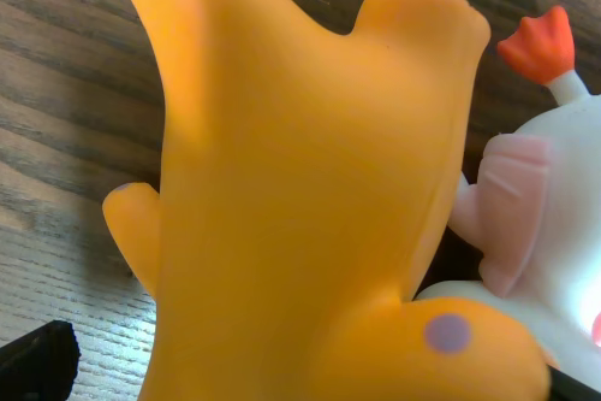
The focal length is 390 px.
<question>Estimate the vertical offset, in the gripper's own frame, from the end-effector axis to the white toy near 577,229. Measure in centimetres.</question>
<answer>Up: 2.8 cm</answer>
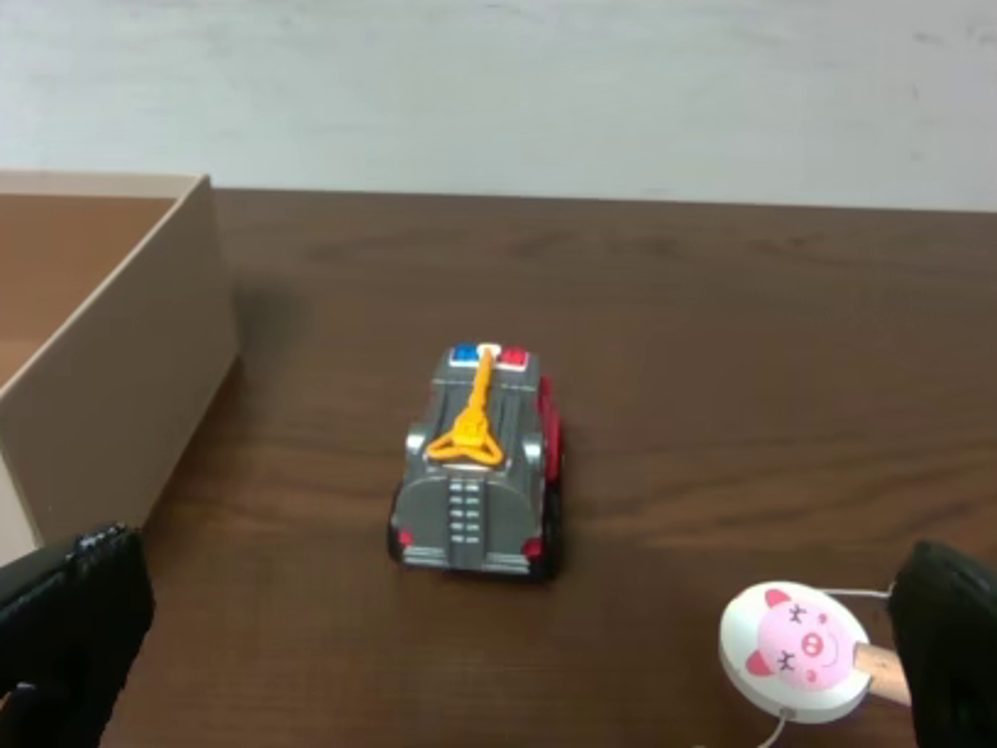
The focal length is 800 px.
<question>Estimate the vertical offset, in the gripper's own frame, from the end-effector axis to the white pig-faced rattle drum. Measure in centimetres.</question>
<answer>Down: 14.1 cm</answer>
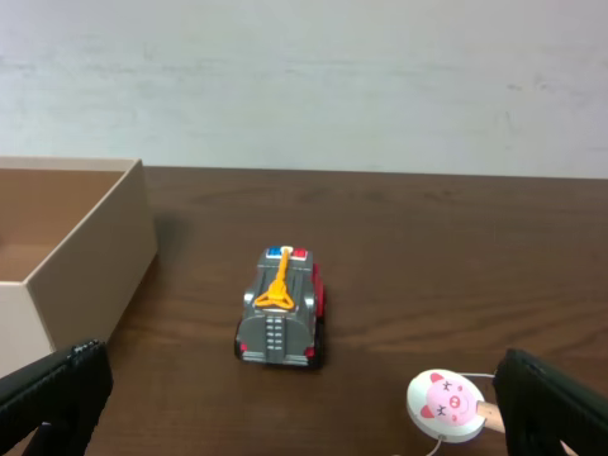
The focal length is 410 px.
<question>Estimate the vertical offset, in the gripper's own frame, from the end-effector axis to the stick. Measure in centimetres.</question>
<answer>Down: 14.6 cm</answer>
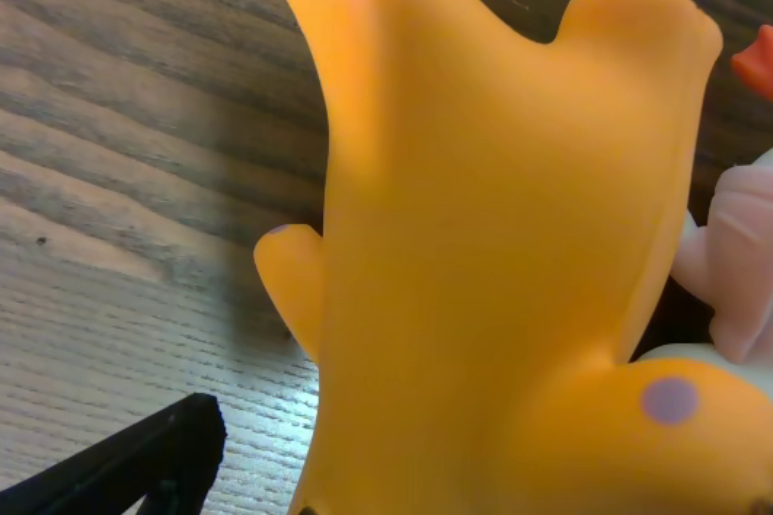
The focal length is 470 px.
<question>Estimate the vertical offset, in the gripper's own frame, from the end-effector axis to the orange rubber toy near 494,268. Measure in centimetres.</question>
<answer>Up: 3.8 cm</answer>
